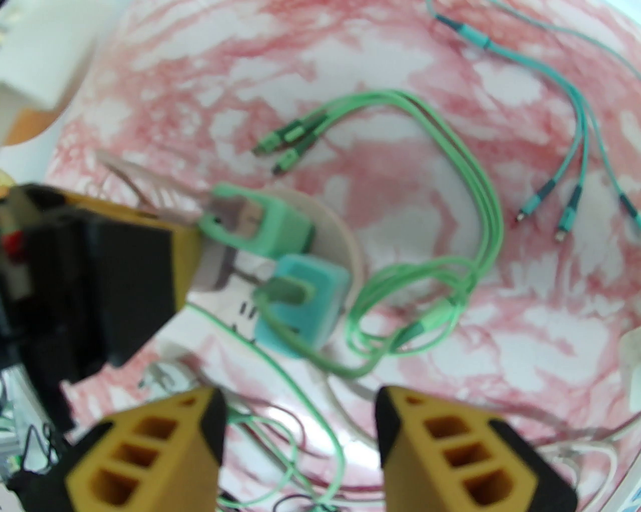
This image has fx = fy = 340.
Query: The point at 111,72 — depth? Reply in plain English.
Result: Relative to the camera, the point at 111,72 sits at a depth of 12.7 inches.
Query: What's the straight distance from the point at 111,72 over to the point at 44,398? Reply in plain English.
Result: Taking depth into account, the point at 111,72 and the point at 44,398 are 15.8 inches apart.
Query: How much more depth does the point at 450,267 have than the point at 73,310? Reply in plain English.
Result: The extra depth of the point at 450,267 over the point at 73,310 is 3.5 inches.
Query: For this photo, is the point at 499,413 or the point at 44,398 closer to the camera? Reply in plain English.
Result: Between the point at 499,413 and the point at 44,398, the lens is nearest to the point at 44,398.
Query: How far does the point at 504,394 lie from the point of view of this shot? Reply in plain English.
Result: The z-distance from the camera to the point at 504,394 is 6.1 inches.
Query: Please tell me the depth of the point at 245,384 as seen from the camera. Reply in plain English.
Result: The range from the camera to the point at 245,384 is 8.4 inches.
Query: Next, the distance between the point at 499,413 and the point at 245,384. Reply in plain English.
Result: Between the point at 499,413 and the point at 245,384, the distance is 6.7 inches.
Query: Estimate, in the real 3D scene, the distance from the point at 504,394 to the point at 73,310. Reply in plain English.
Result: From the point at 504,394 to the point at 73,310 it is 8.6 inches.
